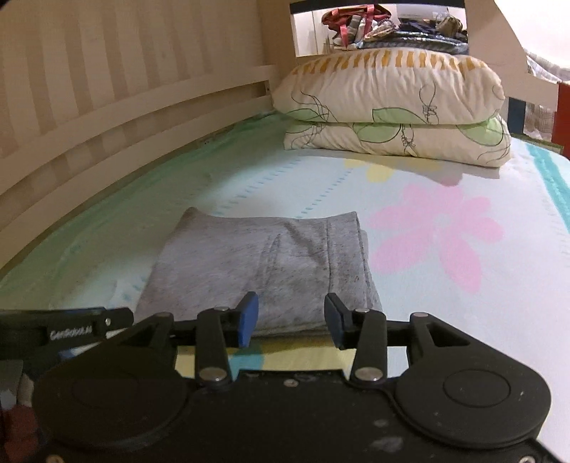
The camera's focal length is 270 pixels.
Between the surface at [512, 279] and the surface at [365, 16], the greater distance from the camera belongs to the surface at [365, 16].
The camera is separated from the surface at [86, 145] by 20.8 inches.
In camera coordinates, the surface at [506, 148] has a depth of 18.8 inches.
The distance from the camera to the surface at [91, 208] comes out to 23.1 inches.
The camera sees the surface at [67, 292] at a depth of 14.4 inches.
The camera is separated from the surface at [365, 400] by 1.9 inches.
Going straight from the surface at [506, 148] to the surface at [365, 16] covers 52.6 inches.
